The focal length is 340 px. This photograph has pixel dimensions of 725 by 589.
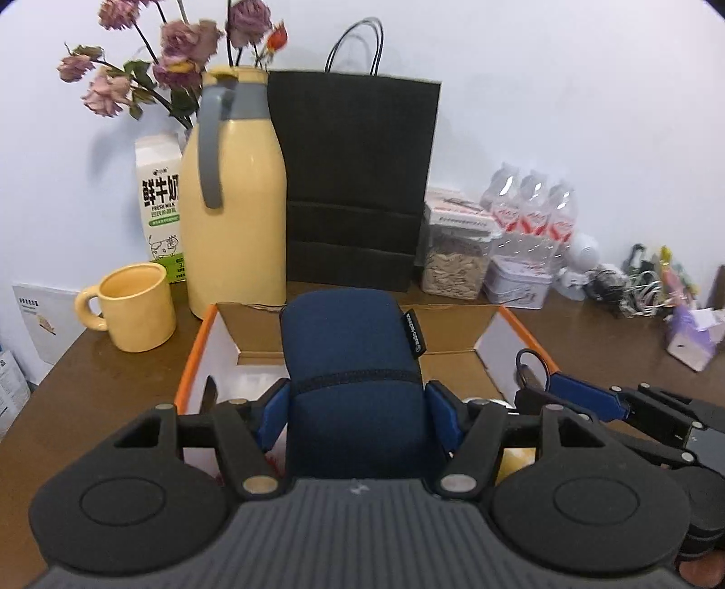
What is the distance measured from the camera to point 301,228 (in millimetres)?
497

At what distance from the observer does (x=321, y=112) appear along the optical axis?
0.420 m

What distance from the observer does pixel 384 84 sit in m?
0.392

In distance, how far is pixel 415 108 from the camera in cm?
40.1

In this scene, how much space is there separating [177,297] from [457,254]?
427mm

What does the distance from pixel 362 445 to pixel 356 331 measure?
0.052 meters

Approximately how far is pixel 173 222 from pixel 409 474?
18.74 inches

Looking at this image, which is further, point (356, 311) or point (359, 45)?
point (359, 45)

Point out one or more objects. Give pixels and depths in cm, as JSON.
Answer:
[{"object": "open cardboard box", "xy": [507, 326], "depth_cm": 36.1}, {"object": "yellow mug", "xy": [132, 312], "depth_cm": 31.6}, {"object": "yellow jug", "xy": [236, 199], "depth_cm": 33.4}, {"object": "black paper bag", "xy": [357, 181], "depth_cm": 46.3}, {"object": "milk carton", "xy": [158, 209], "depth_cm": 41.6}, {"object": "navy blue soft pouch", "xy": [349, 362], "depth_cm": 13.9}]

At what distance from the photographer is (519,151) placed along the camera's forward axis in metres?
0.523

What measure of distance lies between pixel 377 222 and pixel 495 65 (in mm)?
362

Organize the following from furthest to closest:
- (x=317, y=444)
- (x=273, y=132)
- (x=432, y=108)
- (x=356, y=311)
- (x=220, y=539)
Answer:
(x=432, y=108), (x=273, y=132), (x=356, y=311), (x=317, y=444), (x=220, y=539)

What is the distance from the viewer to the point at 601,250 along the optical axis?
0.613 metres

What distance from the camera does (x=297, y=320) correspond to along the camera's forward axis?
0.514 feet

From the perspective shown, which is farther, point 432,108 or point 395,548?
point 432,108

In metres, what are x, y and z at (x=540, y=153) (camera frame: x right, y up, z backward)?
(0.335, 0.279, -0.522)

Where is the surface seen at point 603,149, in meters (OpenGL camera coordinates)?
(0.491, 0.310, -0.500)

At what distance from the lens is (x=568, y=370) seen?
1.299 ft
